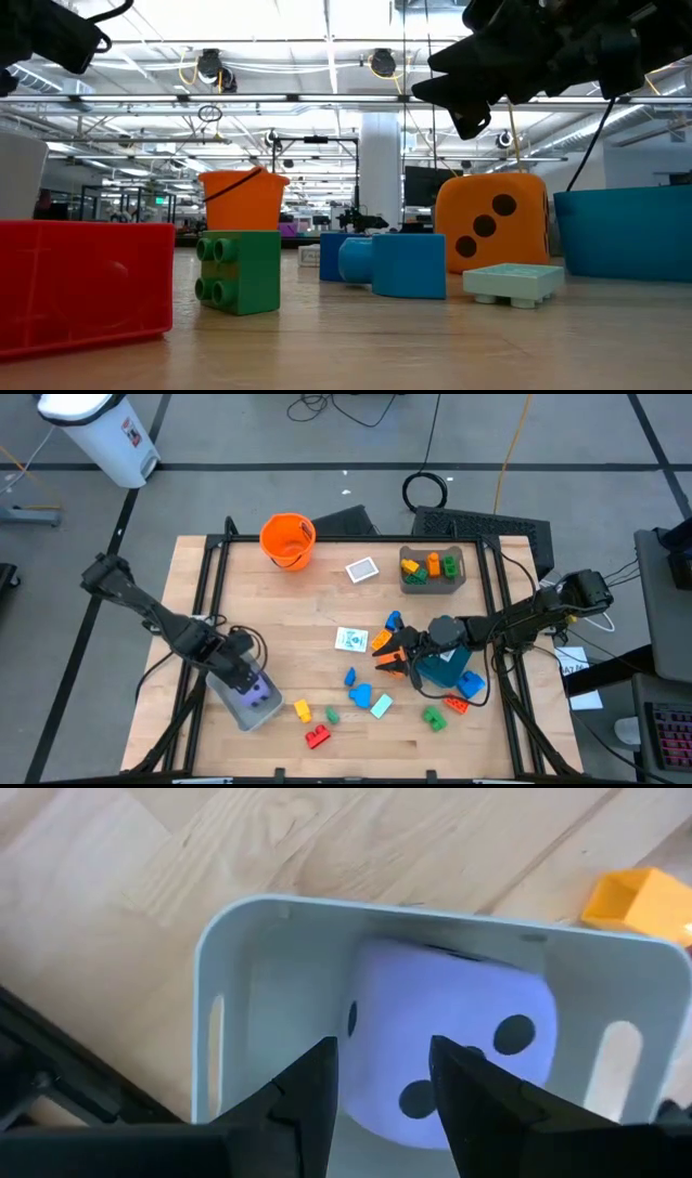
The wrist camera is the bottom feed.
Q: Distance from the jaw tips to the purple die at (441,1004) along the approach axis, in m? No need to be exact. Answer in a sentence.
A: The along-axis distance from the fingertips to the purple die at (441,1004) works out to 0.02 metres.
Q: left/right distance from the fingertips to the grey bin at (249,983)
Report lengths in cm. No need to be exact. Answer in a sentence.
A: The lateral shift required before the jaws line up with the grey bin at (249,983) is 7 centimetres to the left.
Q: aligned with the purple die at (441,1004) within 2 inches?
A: Yes
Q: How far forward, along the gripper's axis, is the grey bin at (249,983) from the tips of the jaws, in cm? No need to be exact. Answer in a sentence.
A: The fingertips would come level with the grey bin at (249,983) after a forward move of 9 centimetres.
